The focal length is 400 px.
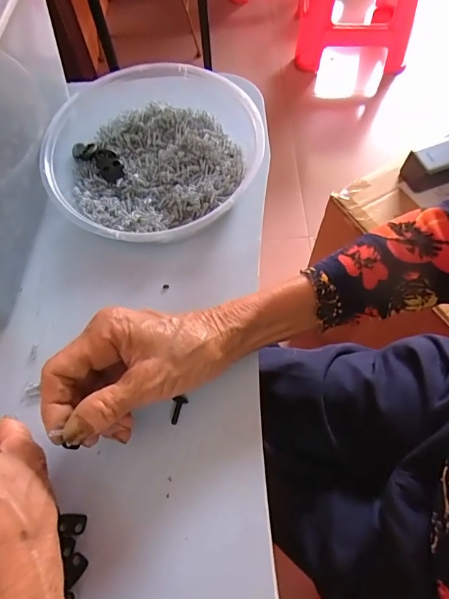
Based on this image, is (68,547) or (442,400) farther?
(442,400)

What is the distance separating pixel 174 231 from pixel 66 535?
21.9 cm

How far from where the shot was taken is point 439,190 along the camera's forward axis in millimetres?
663

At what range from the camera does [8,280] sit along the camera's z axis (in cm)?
30.7

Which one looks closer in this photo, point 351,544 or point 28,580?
point 28,580

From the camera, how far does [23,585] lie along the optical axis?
0.187 meters

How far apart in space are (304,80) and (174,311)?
4.856 ft

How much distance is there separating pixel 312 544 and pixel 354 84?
1.626 meters

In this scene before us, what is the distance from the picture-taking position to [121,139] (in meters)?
0.383

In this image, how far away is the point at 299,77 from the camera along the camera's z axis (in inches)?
58.99

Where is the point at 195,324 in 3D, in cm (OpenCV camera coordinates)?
(-1.9, 1.6, 25.5)

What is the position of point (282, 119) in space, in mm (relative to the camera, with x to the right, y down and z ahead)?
(220, -686, 1524)

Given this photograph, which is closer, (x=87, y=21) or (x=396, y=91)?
(x=87, y=21)

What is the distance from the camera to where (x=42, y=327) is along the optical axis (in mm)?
325

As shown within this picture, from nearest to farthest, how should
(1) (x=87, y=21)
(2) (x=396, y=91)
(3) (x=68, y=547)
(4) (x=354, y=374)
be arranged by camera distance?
1. (3) (x=68, y=547)
2. (4) (x=354, y=374)
3. (1) (x=87, y=21)
4. (2) (x=396, y=91)

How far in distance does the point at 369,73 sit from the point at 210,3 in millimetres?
756

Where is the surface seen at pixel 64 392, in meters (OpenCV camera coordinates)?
(-0.096, 0.055, 0.239)

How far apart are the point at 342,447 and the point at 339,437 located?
11 mm

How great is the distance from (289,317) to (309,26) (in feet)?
4.765

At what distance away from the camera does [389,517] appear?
0.368 m

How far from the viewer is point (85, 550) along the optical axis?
25.4 centimetres

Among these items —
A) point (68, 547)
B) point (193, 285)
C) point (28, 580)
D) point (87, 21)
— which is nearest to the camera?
point (28, 580)

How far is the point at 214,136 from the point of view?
37.2cm
